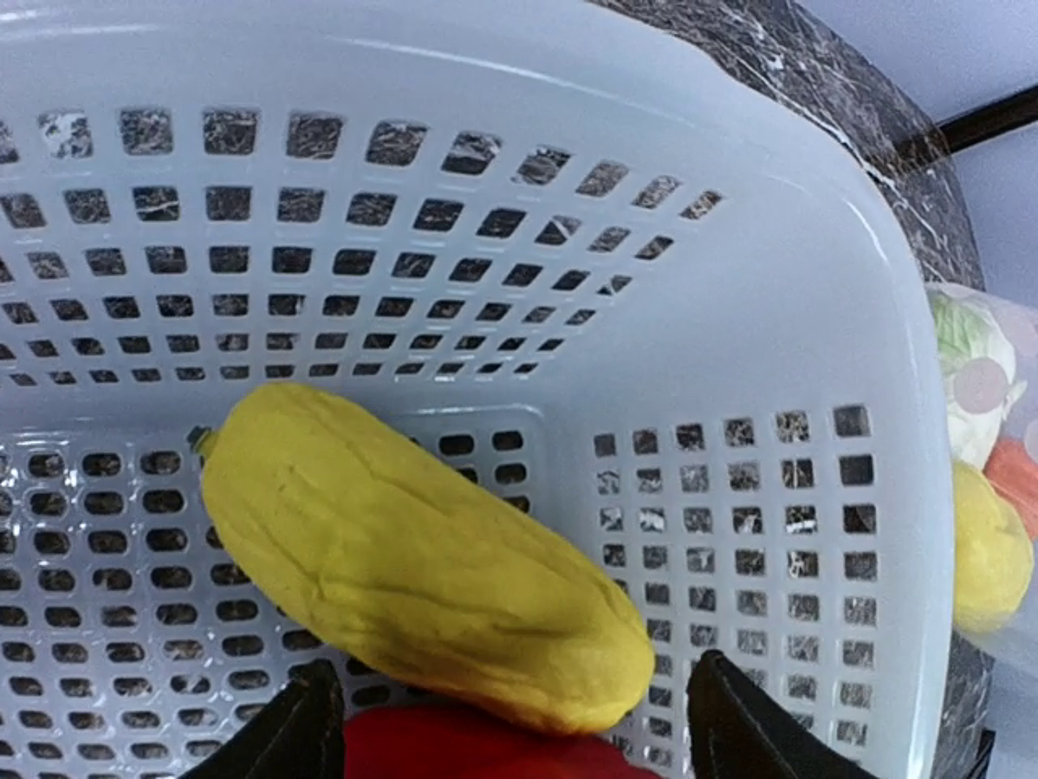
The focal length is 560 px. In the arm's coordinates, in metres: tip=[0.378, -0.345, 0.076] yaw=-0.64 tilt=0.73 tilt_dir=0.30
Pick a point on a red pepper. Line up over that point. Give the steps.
Red pepper: pixel (451, 742)
Going straight down, the gripper lands at: (491, 668)
Error right in the image: about -0.005 m
Error up in the image: about -0.020 m
Image right, in the arm's axes = (cos(yaw), sin(yaw)) = (cos(-0.64), sin(-0.64)) = (0.802, -0.597)
Image up, in the arm's axes = (-sin(yaw), cos(yaw)) = (0.597, 0.802)
Move = error right * image right + error up * image up = -0.005 * (0.802, -0.597) + (-0.020) * (0.597, 0.802) = (-0.016, -0.013) m
Goal = tip + move = (0.378, -0.345) + (-0.016, -0.013) = (0.362, -0.358) m
Length of the move = sqrt((-0.016)^2 + (-0.013)^2) = 0.021 m
Lined up before moving (within 0.02 m)? 0.021 >= 0.02, so no
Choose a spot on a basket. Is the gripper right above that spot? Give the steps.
Basket: pixel (607, 276)
Going straight down, the gripper lands at: (491, 668)
Error right in the image: about 0.020 m
Error up in the image: about 0.079 m
Image right, in the arm's axes = (cos(yaw), sin(yaw)) = (cos(-0.64), sin(-0.64)) = (0.802, -0.597)
Image up, in the arm's axes = (-sin(yaw), cos(yaw)) = (0.597, 0.802)
Move = error right * image right + error up * image up = 0.020 * (0.802, -0.597) + 0.079 * (0.597, 0.802) = (0.063, 0.051) m
Goal = tip + move = (0.378, -0.345) + (0.063, 0.051) = (0.441, -0.294) m
Length of the move = sqrt(0.063^2 + 0.051^2) = 0.081 m
Lined up (within 0.02 m)? 0.081 >= 0.02, so no
